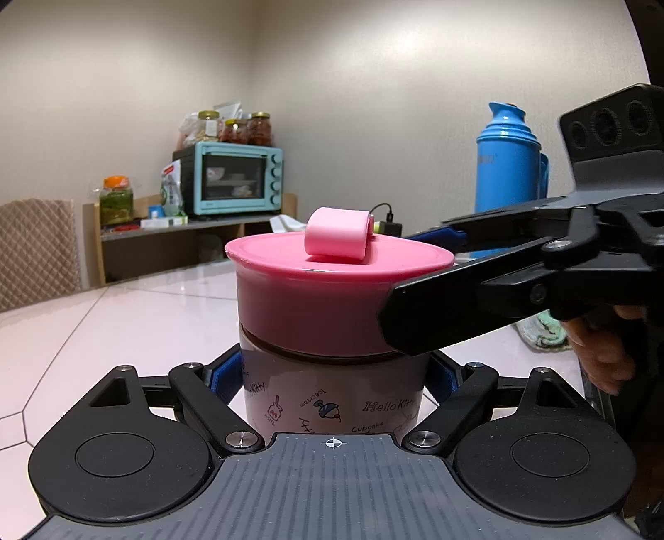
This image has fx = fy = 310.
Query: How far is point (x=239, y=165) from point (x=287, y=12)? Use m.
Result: 0.899
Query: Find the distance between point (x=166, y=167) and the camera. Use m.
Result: 1.053
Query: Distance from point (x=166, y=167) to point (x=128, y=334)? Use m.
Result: 0.990
